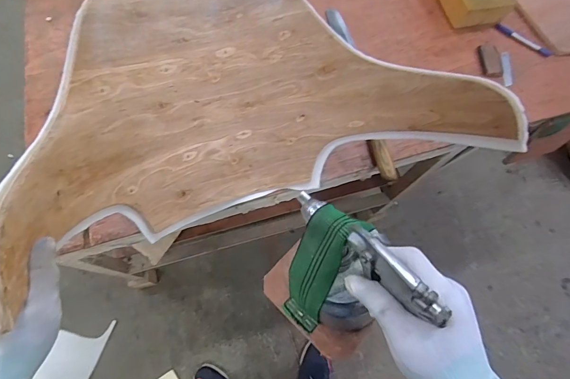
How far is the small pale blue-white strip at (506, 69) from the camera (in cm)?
79.5
